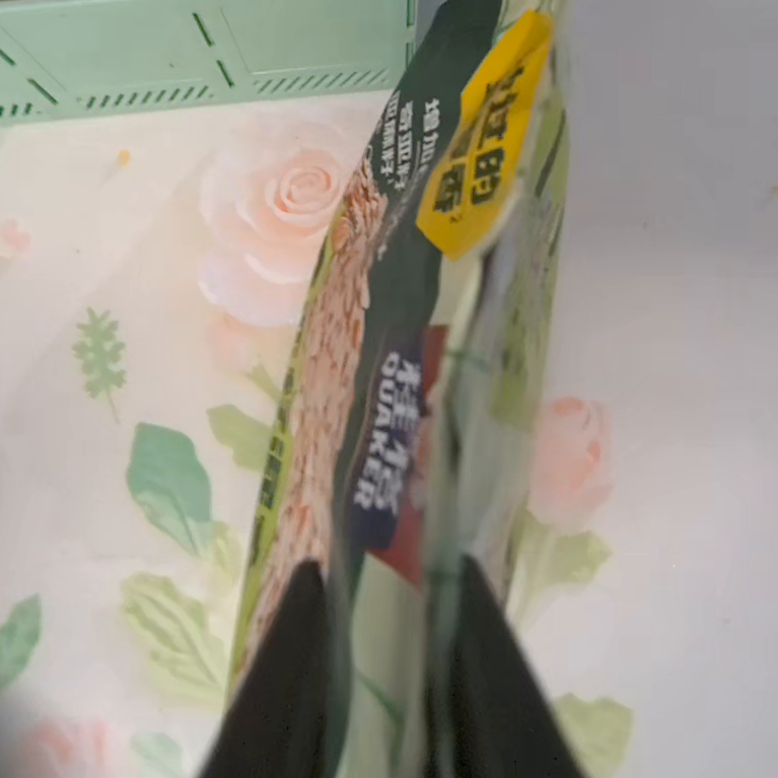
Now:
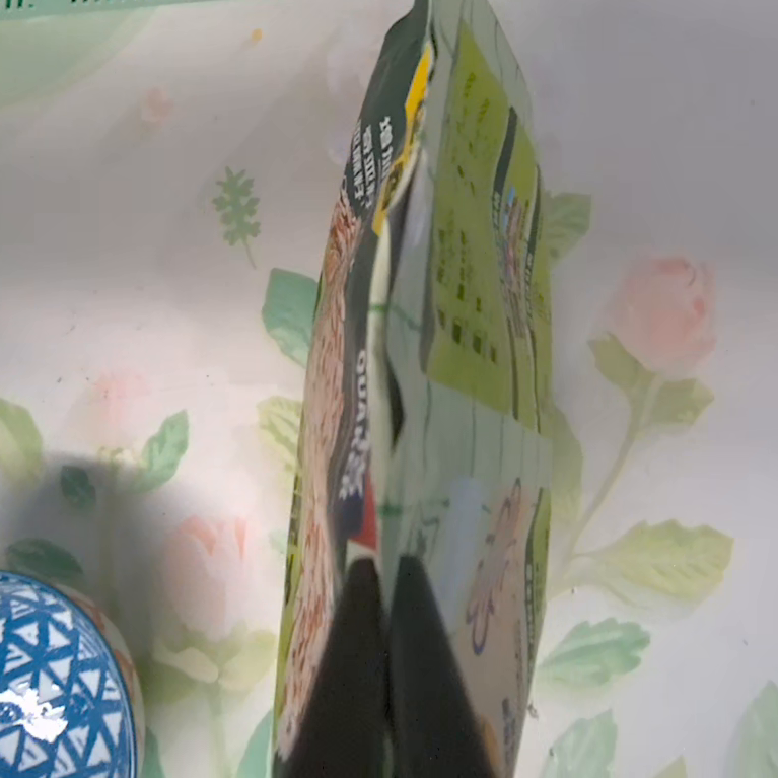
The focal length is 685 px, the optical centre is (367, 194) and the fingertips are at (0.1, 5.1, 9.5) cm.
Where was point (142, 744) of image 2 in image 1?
out of view
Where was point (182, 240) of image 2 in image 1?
[36, 394]
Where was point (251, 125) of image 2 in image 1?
[116, 259]
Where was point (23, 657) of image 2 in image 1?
out of view
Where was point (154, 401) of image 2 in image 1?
[2, 584]
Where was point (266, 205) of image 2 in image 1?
[132, 350]
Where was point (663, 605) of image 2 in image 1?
out of view
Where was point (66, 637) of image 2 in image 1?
out of view
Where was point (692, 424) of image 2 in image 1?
[589, 582]
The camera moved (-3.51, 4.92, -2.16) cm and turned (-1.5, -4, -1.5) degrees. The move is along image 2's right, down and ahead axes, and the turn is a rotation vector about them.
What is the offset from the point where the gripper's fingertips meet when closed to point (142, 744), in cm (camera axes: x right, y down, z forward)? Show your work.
Same point in image 1: out of view, so can't triangulate
Estimated depth ≈ 24.7 cm
Right of the camera ≈ -8.2 cm
Down from the camera ≈ 18.5 cm
Offset = (right, down, depth) − fingertips = (-8.2, 18.5, 24.7) − (0.1, 5.1, 9.5) = (-8.3, 13.4, 15.2) cm
Between the fingers? no
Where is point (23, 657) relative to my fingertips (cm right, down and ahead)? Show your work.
Same point in image 1: out of view, so can't triangulate
Estimated depth ≈ 28.2 cm
Right of the camera ≈ -14.3 cm
Down from the camera ≈ 17.8 cm
Offset = (right, down, depth) − fingertips = (-14.3, 17.8, 28.2) − (0.1, 5.1, 9.5) = (-14.4, 12.7, 18.7) cm
Between the fingers? no
